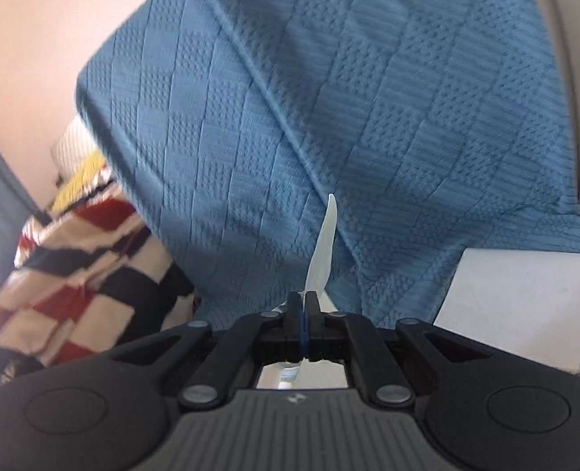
How much farther from the viewer is pixel (75, 41) than pixel (289, 189), in cm? Roughly is fine. Don't use digits.

eighty-seven centimetres

Which is further off, pixel (114, 112) or pixel (196, 326)?

pixel (114, 112)

Of the two, pixel (146, 187) and pixel (406, 129), which is closest to the camera?

pixel (406, 129)

I'd like to know the distance between pixel (406, 129) and pixel (196, 326). I need it in cm. Roughly is fine. Don't use digits.

thirty-four centimetres

How far do you reckon pixel (75, 41) is from pixel (146, 187), in cm? Roughly is fine. Don't use digits.

one hundred sixty-one centimetres

